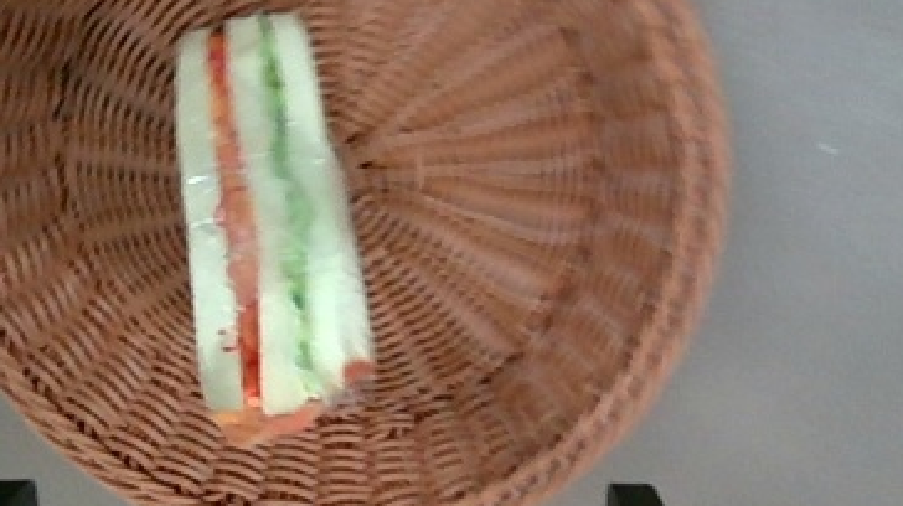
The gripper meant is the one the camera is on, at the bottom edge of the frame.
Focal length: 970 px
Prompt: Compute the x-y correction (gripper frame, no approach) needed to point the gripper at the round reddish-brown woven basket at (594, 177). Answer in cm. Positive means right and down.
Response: (+9, -2)

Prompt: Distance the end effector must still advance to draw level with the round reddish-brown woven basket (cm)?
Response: 22

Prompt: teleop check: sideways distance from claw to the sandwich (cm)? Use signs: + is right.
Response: -3

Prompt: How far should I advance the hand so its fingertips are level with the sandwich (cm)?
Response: 16

